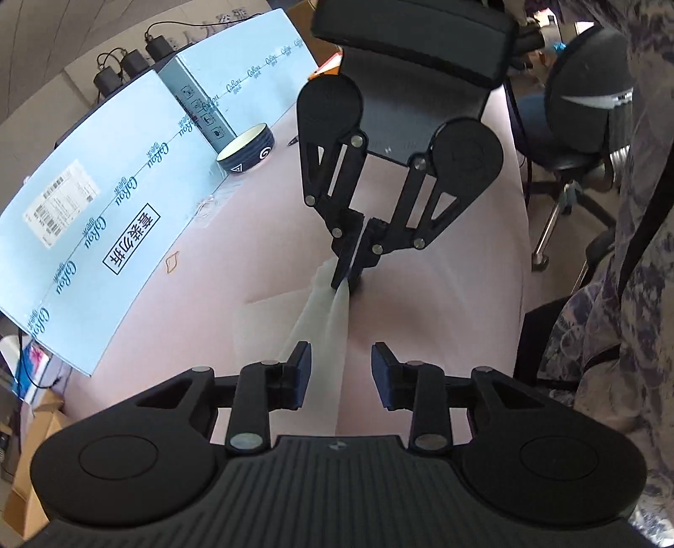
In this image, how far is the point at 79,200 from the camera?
356mm

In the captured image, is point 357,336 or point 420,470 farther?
point 357,336

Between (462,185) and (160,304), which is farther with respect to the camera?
(160,304)

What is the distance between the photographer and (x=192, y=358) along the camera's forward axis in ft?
0.916

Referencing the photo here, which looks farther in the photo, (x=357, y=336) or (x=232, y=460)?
(x=357, y=336)

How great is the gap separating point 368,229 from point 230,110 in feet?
1.815

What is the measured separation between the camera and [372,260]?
0.697ft

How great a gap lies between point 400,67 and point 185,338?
312 millimetres

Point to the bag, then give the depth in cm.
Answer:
(324,321), 22.0 cm

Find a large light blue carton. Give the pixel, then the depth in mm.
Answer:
(105,219), 400 mm

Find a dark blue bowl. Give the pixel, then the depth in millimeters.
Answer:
[249, 148], 490 millimeters

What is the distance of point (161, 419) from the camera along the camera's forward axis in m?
0.060

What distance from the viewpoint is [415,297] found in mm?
208

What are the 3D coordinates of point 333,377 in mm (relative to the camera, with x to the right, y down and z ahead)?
(-3, 65, 192)

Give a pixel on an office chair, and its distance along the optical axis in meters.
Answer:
(586, 114), 0.463 meters

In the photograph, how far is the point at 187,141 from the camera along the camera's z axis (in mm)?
504

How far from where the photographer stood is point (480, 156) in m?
0.151

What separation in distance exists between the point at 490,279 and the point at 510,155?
15.5cm

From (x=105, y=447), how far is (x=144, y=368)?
33.1 centimetres

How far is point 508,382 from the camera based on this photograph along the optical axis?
0.083 meters

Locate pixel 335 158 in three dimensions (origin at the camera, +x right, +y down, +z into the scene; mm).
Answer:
(-2, -70, 183)
